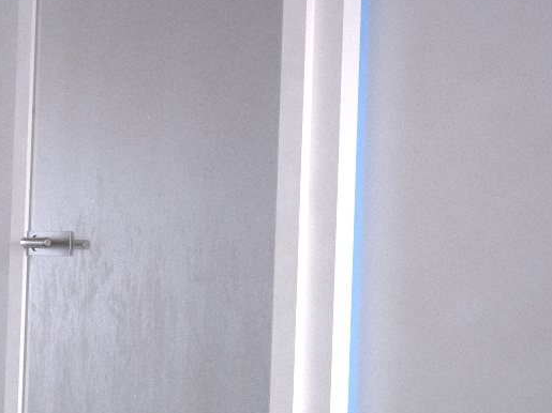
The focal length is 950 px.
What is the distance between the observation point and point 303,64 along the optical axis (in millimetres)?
1891

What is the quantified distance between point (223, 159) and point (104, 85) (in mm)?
431

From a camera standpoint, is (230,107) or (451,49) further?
(230,107)

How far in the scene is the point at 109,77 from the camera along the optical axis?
2.25 metres

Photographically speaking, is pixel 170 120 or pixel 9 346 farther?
pixel 9 346

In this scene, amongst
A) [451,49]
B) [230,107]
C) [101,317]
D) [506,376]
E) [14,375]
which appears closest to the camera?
[506,376]

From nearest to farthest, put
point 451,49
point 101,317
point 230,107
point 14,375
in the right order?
point 451,49
point 230,107
point 101,317
point 14,375

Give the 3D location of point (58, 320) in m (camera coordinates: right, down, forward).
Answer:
(-0.54, 0.28, 2.31)

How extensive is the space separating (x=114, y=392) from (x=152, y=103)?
2.21 ft

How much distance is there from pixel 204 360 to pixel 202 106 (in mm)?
548

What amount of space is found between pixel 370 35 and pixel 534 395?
2.52 feet

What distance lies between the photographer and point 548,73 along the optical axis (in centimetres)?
168

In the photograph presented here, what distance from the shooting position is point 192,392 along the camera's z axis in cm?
202

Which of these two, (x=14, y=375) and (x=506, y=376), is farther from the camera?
(x=14, y=375)

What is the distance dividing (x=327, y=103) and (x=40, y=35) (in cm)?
92

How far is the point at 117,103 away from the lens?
223 centimetres

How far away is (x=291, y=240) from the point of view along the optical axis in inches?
74.0

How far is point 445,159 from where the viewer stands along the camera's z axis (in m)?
1.80

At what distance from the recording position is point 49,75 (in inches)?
94.1

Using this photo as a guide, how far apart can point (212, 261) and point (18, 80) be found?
0.82m

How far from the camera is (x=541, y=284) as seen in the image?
1659 millimetres

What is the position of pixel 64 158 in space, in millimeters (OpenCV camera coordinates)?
(-524, -119, 2334)

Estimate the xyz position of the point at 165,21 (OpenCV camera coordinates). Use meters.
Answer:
(-0.25, -0.42, 2.15)
